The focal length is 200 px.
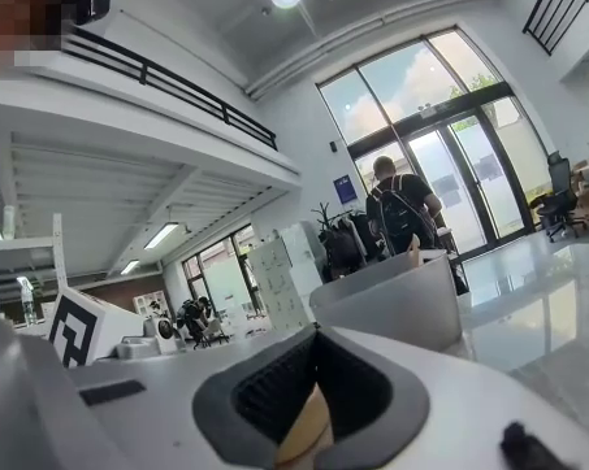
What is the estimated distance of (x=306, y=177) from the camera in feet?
11.852

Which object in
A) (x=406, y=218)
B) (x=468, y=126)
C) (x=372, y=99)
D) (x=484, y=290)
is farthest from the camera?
(x=372, y=99)

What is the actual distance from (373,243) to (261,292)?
2264 mm

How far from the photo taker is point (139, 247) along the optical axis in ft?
13.272

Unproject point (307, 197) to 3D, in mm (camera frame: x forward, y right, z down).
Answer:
(3613, 238, -694)

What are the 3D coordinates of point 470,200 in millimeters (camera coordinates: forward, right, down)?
(2512, 2938, -572)

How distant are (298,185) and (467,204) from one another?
3.042 m

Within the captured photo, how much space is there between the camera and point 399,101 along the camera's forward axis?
115.37 inches

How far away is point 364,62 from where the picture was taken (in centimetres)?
314.1

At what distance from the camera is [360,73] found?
3.202 metres

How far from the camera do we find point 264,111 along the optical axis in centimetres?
400.1

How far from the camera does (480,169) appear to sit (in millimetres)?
2366

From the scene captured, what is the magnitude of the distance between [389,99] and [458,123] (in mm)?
1381

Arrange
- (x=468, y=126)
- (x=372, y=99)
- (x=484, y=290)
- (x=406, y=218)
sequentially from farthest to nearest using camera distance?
(x=372, y=99) > (x=468, y=126) > (x=406, y=218) > (x=484, y=290)

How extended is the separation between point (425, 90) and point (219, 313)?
23.955 feet

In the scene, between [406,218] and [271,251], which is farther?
[271,251]

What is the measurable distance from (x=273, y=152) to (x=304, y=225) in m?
1.299

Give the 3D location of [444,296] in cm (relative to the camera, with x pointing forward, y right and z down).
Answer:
(37.4, 34.8, 15.0)

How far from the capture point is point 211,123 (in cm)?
189.1

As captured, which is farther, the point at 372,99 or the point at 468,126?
the point at 372,99

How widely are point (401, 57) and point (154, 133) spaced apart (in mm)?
4607

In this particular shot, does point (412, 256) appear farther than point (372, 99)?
No

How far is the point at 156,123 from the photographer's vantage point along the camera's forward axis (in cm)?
139.5
